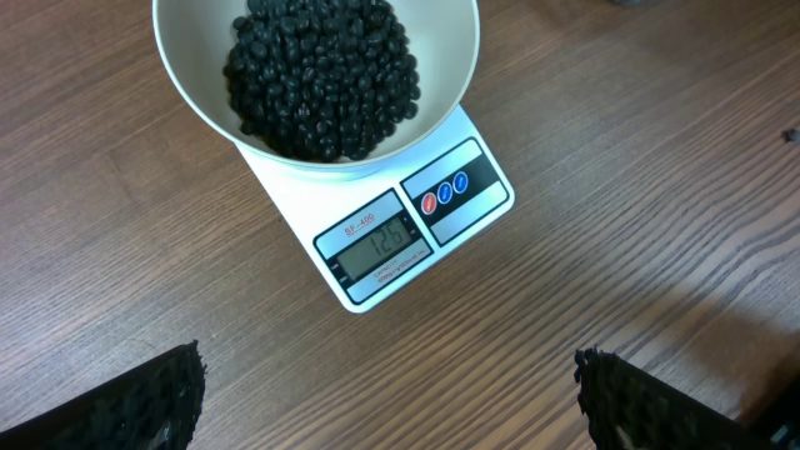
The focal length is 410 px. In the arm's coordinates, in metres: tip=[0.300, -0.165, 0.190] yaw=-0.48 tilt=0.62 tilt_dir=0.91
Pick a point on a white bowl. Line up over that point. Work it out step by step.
White bowl: at (195, 35)
Spot straight below the gripper: (364, 314)
Error right in the image ≈ -0.101 m
Error up in the image ≈ 0.158 m
Image right, in the arm's axes = (cos(yaw), sin(yaw)) = (cos(-0.48), sin(-0.48)) = (0.887, -0.462)
Image up, in the arm's axes = (-sin(yaw), cos(yaw)) = (0.462, 0.887)
Move = error right × image right + error up × image up = -0.101 × (0.887, -0.462) + 0.158 × (0.462, 0.887) = (-0.017, 0.187) m
New position = tip + move = (0.300, -0.165) + (-0.017, 0.187) = (0.283, 0.022) m
Length of the move = √((-0.017)² + 0.187²) = 0.188 m
Lined up already (within 0.02 m)? 0.188 ≥ 0.02, so no
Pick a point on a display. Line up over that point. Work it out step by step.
Display: at (388, 239)
Spot straight below the gripper: (364, 314)
Error right in the image ≈ 0.016 m
Error up in the image ≈ 0.052 m
Image right, in the arm's axes = (cos(yaw), sin(yaw)) = (cos(-0.48), sin(-0.48)) = (0.887, -0.462)
Image up, in the arm's axes = (-sin(yaw), cos(yaw)) = (0.462, 0.887)
Move = error right × image right + error up × image up = 0.016 × (0.887, -0.462) + 0.052 × (0.462, 0.887) = (0.038, 0.039) m
New position = tip + move = (0.300, -0.165) + (0.038, 0.039) = (0.338, -0.126) m
Length of the move = √(0.038² + 0.039²) = 0.054 m
Lined up already (within 0.02 m)? 0.054 ≥ 0.02, so no
